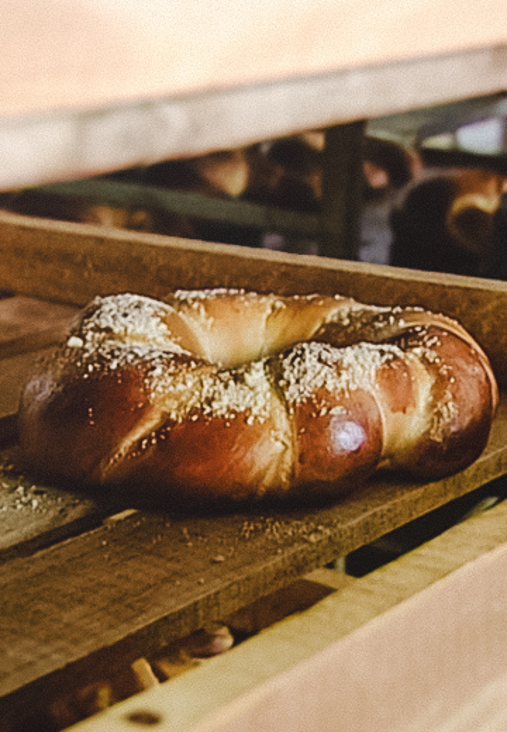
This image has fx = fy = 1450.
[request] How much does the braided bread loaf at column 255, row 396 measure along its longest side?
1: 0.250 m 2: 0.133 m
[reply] 1
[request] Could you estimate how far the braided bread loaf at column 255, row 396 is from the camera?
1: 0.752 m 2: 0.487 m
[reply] 1
